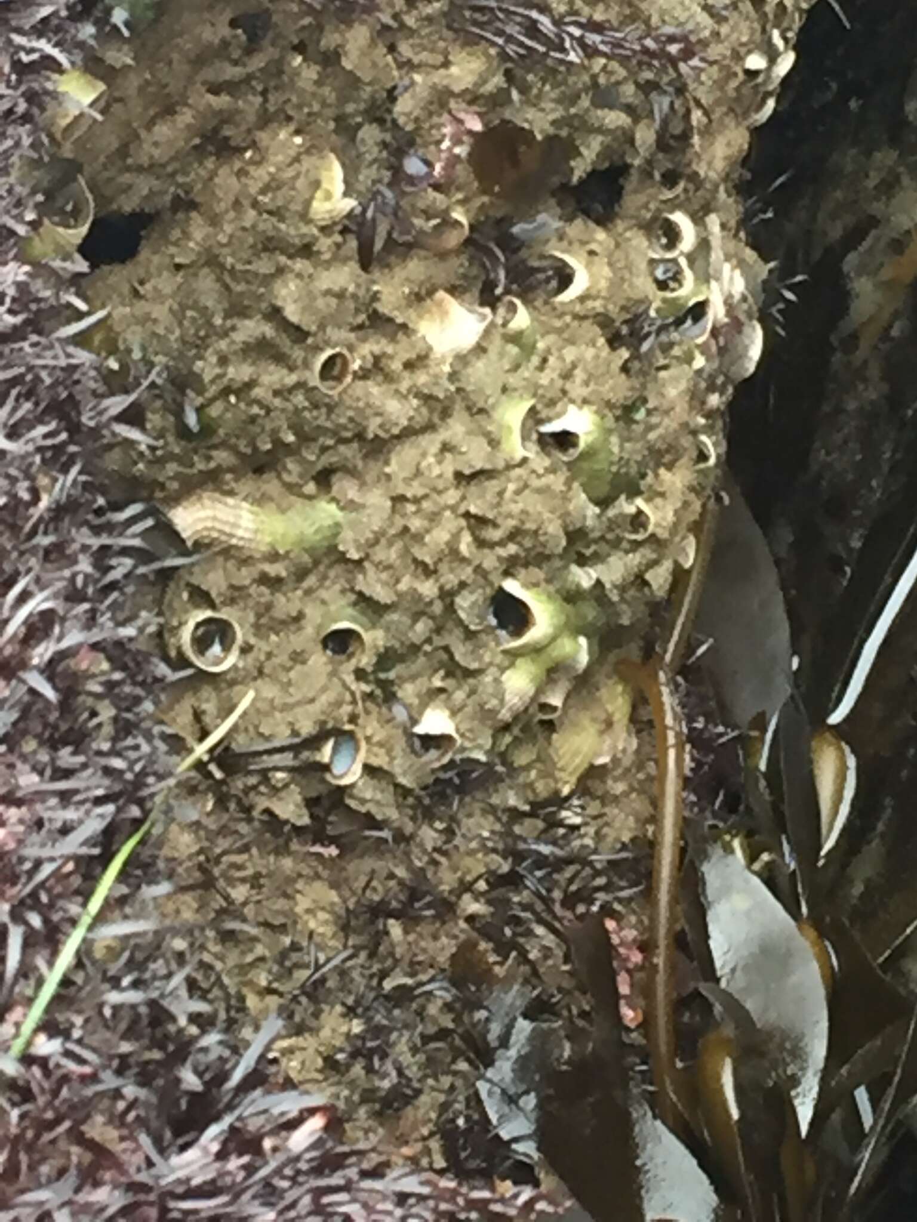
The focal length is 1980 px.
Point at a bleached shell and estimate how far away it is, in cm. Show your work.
Pixel: (330, 193)
Edges: (328, 224), (333, 153)
Span in pixels = √((333 - 328)² + (224 - 153)²) = 71 px
True span ≈ 1.5 cm
Distance from the camera = focal length · true span / span in pixels = 1980 · 1.5 / 71 = 41.8 cm
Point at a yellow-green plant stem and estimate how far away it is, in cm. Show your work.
Pixel: (105, 889)
Edges: (10, 1055), (248, 692)
Span in pixels = √((248 - 10)² + (1055 - 692)²) = 434 px
True span ≈ 8.8 cm
Distance from the camera = focal length · true span / span in pixels = 1980 · 8.8 / 434 = 40.1 cm
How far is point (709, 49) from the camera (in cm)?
47.1
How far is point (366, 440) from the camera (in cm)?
43.7
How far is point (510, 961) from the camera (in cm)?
46.2
